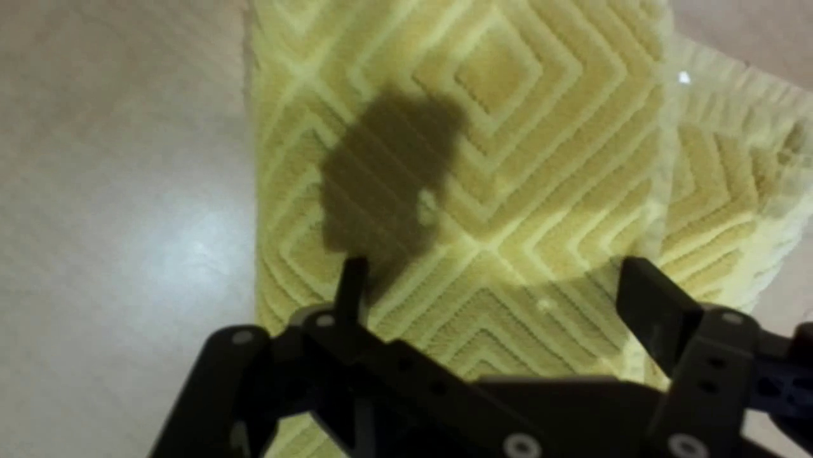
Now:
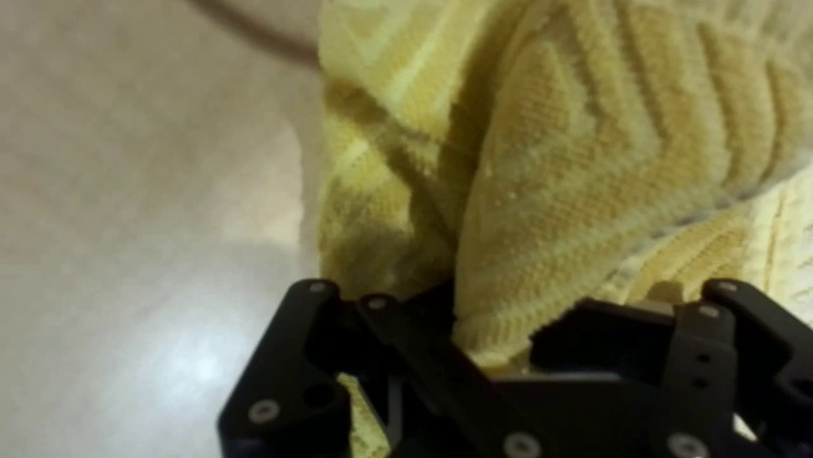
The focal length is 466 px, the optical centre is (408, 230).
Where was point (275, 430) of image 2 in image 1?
on the gripper
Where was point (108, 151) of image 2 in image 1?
out of view
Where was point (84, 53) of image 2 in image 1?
out of view
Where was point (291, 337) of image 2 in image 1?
on the gripper
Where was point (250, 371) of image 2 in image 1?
on the gripper
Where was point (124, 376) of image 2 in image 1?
out of view
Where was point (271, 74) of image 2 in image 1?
out of view
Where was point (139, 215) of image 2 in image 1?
out of view
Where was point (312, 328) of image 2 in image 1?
on the gripper
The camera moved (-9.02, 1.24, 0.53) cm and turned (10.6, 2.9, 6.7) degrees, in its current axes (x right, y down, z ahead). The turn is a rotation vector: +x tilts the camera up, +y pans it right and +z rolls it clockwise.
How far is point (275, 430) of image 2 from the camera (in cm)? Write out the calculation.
In image 1: it moves with the camera, so can't triangulate
Depth ~ 7.8 cm
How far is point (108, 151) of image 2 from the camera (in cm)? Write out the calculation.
In image 1: out of view, so can't triangulate
Depth ~ 14.1 cm
